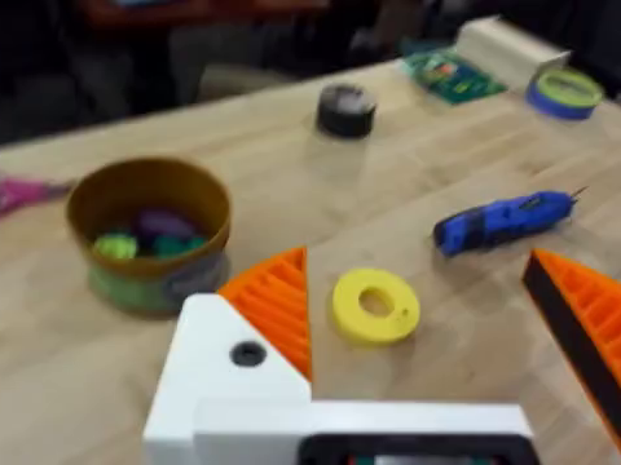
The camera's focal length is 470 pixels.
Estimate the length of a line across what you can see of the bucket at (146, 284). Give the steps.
Real span: about 14.9 cm
Edge pixels: (148, 158), (148, 314)
Span in the image = 314 - 158 = 156 px
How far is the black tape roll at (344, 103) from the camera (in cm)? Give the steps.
Real span: about 7.8 cm
Edge pixels: (319, 105), (372, 115)
Span in the image = sqrt((372 - 319)^2 + (115 - 105)^2) = 54 px
Depth = focal length * real span / span in the image = 470 * 7.8 / 54 = 67.9 cm
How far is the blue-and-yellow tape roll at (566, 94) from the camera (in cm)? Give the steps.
Real span: about 10.8 cm
Edge pixels: (536, 80), (593, 108)
Span in the image = sqrt((593 - 536)^2 + (108 - 80)^2) = 64 px
Depth = focal length * real span / span in the image = 470 * 10.8 / 64 = 79.3 cm
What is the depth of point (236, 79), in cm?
231.5
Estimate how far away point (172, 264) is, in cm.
37.5
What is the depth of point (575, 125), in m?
0.818
